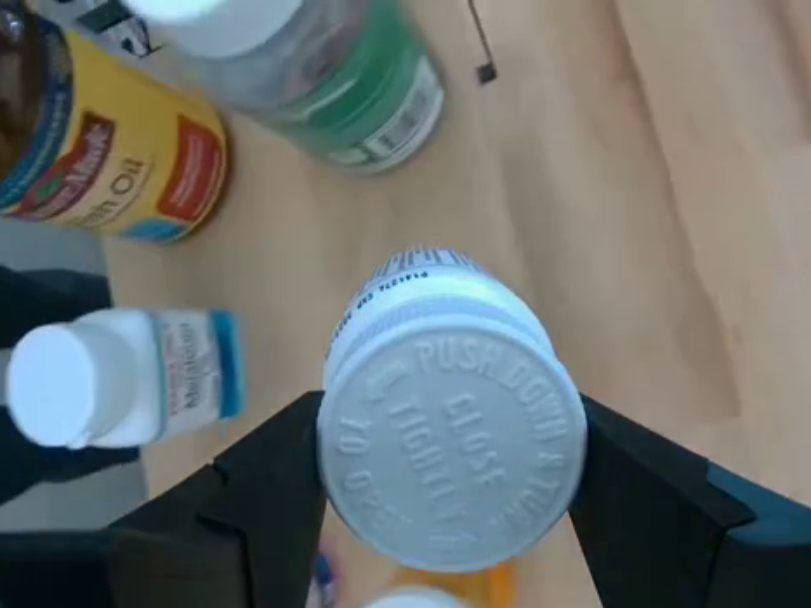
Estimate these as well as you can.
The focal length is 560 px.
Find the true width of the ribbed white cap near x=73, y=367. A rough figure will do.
I'd say 4 cm.

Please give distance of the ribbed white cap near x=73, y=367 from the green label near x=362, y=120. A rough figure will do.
~12 cm

